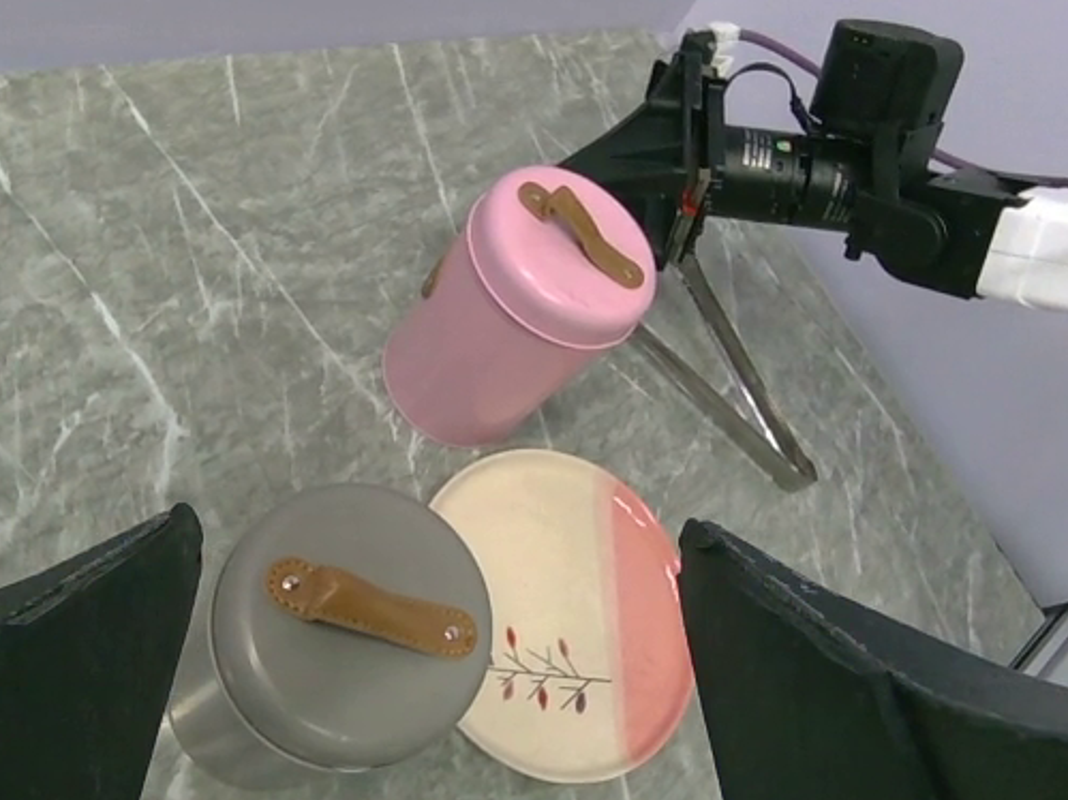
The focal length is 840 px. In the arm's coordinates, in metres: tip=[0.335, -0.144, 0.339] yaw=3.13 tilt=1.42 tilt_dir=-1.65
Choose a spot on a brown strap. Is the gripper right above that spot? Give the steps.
Brown strap: at (328, 595)
Spot straight below the gripper: (239, 714)
Error right in the image ≈ 0.020 m
Error up in the image ≈ 0.037 m
Image right, in the arm's axes = (cos(yaw), sin(yaw)) = (cos(3.13), sin(3.13)) = (-1.000, 0.012)
Image up, in the arm's axes = (-sin(yaw), cos(yaw)) = (-0.012, -1.000)
Move = error right * image right + error up * image up = 0.020 * (-1.000, 0.012) + 0.037 * (-0.012, -1.000) = (-0.020, -0.037) m
Target = tip + move = (0.335, -0.144) + (-0.020, -0.037) = (0.315, -0.181) m
Distance to move = sqrt((-0.020)^2 + (-0.037)^2) = 0.042 m
Lined up (within 0.02 m)? 0.042 >= 0.02, so no
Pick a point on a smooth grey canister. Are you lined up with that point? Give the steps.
Smooth grey canister: at (285, 698)
Spot straight below the gripper: (239, 714)
Error right in the image ≈ 0.013 m
Error up in the image ≈ 0.004 m
Image right, in the arm's axes = (cos(yaw), sin(yaw)) = (cos(3.13), sin(3.13)) = (-1.000, 0.012)
Image up, in the arm's axes = (-sin(yaw), cos(yaw)) = (-0.012, -1.000)
Move = error right * image right + error up * image up = 0.013 * (-1.000, 0.012) + 0.004 * (-0.012, -1.000) = (-0.013, -0.004) m
Target = tip + move = (0.335, -0.144) + (-0.013, -0.004) = (0.322, -0.148) m
Distance to move = sqrt((-0.013)^2 + (-0.004)^2) = 0.014 m
Lined up (within 0.02 m)? 0.014 < 0.02, so yes
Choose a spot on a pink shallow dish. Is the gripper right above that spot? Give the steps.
Pink shallow dish: at (585, 696)
Spot straight below the gripper: (239, 714)
Error right in the image ≈ 0.229 m
Error up in the image ≈ 0.058 m
Image right, in the arm's axes = (cos(yaw), sin(yaw)) = (cos(3.13), sin(3.13)) = (-1.000, 0.012)
Image up, in the arm's axes = (-sin(yaw), cos(yaw)) = (-0.012, -1.000)
Move = error right * image right + error up * image up = 0.229 * (-1.000, 0.012) + 0.058 * (-0.012, -1.000) = (-0.230, -0.055) m
Target = tip + move = (0.335, -0.144) + (-0.230, -0.055) = (0.105, -0.199) m
Distance to move = sqrt((-0.230)^2 + (-0.055)^2) = 0.236 m
Lined up (within 0.02 m)? 0.236 >= 0.02, so no
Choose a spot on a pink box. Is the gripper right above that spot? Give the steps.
Pink box: at (546, 279)
Spot straight below the gripper: (239, 714)
Error right in the image ≈ 0.116 m
Error up in the image ≈ 0.219 m
Image right, in the arm's axes = (cos(yaw), sin(yaw)) = (cos(3.13), sin(3.13)) = (-1.000, 0.012)
Image up, in the arm's axes = (-sin(yaw), cos(yaw)) = (-0.012, -1.000)
Move = error right * image right + error up * image up = 0.116 * (-1.000, 0.012) + 0.219 * (-0.012, -1.000) = (-0.119, -0.218) m
Target = tip + move = (0.335, -0.144) + (-0.119, -0.218) = (0.216, -0.362) m
Distance to move = sqrt((-0.119)^2 + (-0.218)^2) = 0.248 m
Lined up (within 0.02 m)? 0.248 >= 0.02, so no
